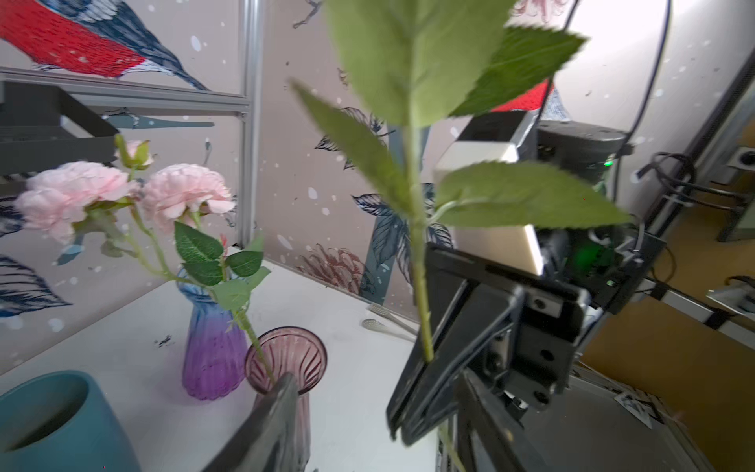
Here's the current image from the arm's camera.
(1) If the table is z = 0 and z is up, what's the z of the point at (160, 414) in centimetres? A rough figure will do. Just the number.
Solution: 0
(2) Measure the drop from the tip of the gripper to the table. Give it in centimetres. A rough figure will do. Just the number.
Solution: 42
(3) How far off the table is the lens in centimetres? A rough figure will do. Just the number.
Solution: 50
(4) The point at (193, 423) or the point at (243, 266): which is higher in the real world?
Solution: point at (243, 266)
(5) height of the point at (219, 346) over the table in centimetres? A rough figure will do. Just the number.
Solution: 11
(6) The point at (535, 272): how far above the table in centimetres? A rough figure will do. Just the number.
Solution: 44
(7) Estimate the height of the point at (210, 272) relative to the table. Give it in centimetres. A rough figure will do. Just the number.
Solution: 32
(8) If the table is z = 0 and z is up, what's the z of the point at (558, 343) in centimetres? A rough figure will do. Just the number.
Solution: 42
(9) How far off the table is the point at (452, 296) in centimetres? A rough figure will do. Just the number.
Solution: 42
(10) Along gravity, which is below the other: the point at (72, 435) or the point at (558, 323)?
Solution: point at (72, 435)
